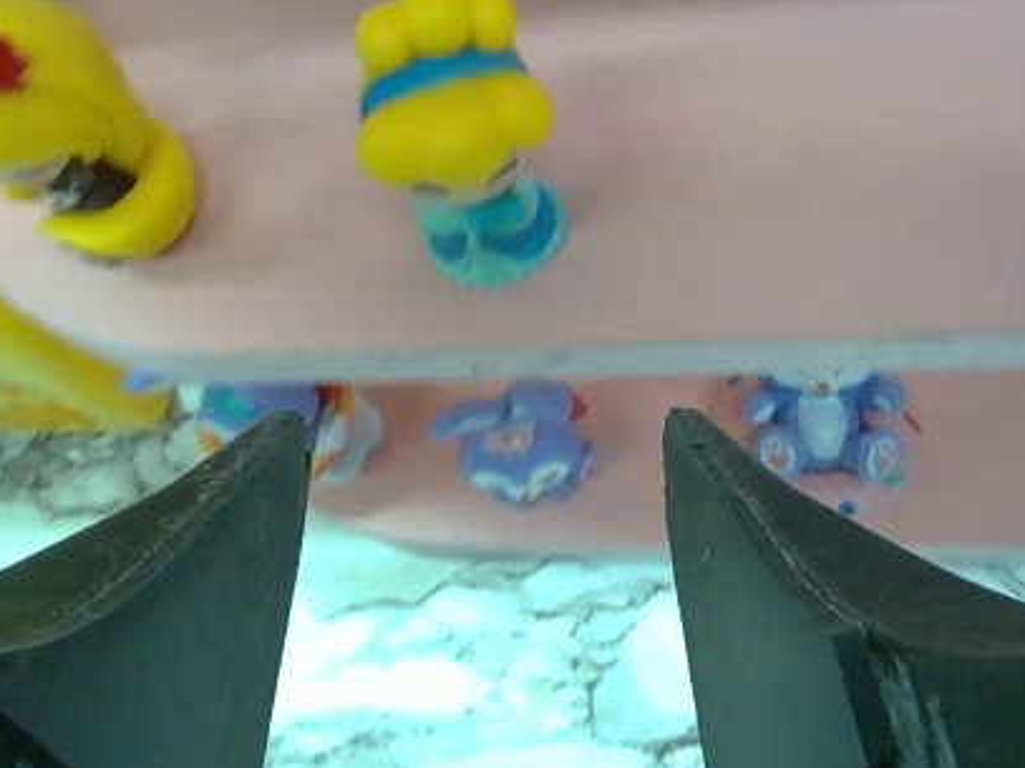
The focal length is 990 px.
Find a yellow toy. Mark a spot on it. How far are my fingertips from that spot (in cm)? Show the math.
Where the fingertips would meet: at (482, 436), depth ~ 14.9 cm
Yellow toy: at (3, 84), depth ~ 15.3 cm
Ahead = object depth - fingertip depth = 15.3 - 14.9 = 0.4 cm
Right of the fingertips ~ -7.5 cm
Down from the fingertips ~ -5.4 cm
Straight-line distance = sqrt(ahead**2 + right**2 + down**2) = sqrt(0.4**2 + (-7.5)**2 + (-5.4)**2) = 9.3 cm
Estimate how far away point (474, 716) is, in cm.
33.3
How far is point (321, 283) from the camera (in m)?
0.184
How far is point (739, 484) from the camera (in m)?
0.109
